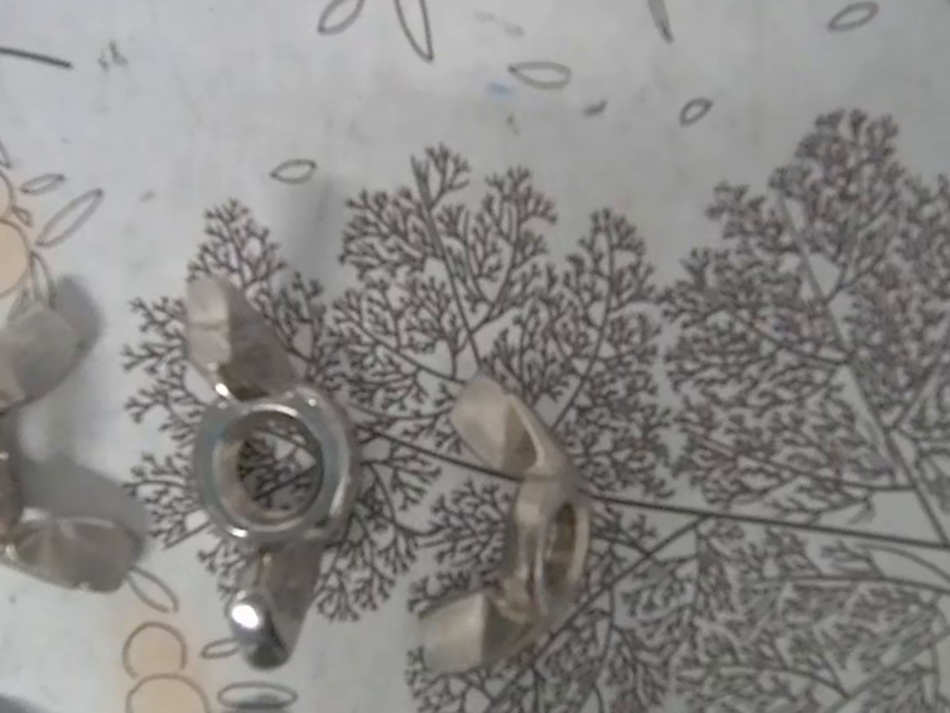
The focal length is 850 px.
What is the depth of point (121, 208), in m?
0.108
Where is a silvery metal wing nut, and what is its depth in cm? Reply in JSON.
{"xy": [263, 403], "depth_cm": 10.1}
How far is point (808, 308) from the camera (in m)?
0.104
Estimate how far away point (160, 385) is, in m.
0.109
